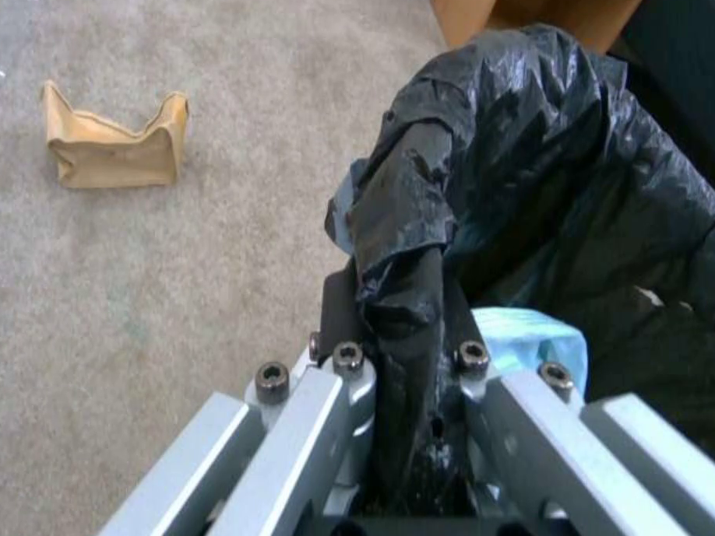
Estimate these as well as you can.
additional distance the surface at 507,255 beyond the surface at 431,214: 92 millimetres
the surface at 678,264–the surface at 15,62 distance: 763 millimetres
d(the surface at 699,85, the surface at 34,457): 1270 millimetres
camera-to-surface at 34,457 distance: 339 millimetres
